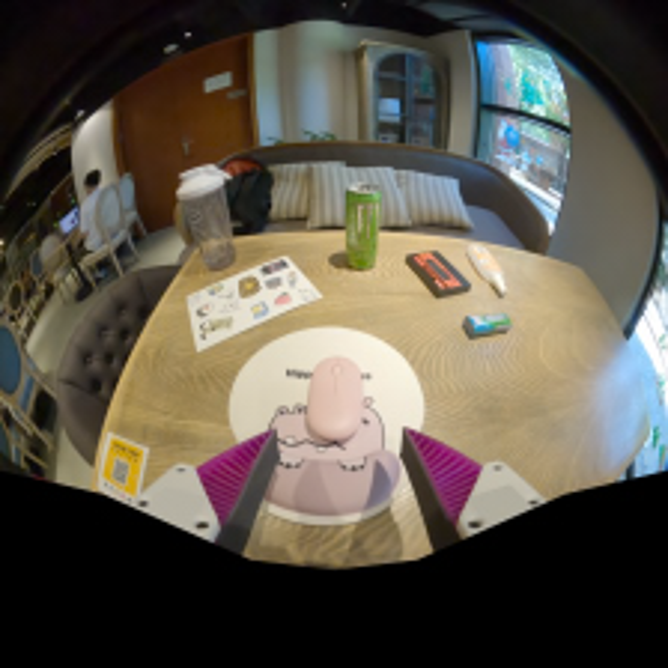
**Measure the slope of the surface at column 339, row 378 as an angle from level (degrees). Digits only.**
12

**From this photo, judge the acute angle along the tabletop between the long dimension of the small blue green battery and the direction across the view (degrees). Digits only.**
2

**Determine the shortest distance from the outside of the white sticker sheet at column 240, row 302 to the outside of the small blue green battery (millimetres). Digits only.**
228

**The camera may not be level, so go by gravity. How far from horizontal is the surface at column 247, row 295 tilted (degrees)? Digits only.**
1

